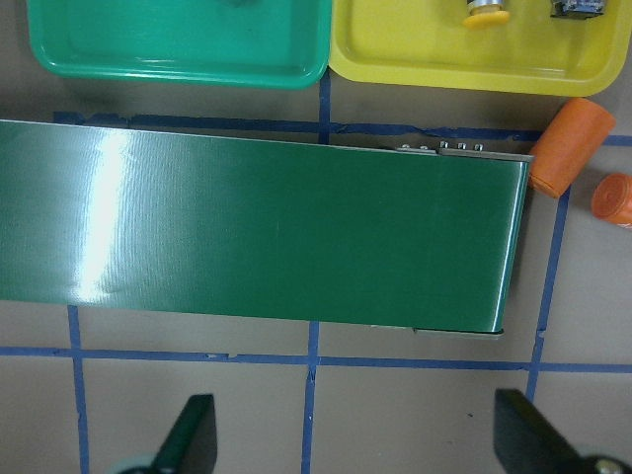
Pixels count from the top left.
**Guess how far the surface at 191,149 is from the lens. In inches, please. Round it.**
Roughly 14 inches

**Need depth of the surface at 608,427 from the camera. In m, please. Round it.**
Roughly 0.51 meters

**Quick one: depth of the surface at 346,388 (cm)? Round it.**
Roughly 49 centimeters

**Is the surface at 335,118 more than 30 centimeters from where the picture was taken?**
Yes

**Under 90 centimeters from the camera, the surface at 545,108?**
Yes

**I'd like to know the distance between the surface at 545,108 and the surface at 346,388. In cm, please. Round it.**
Roughly 34 centimeters

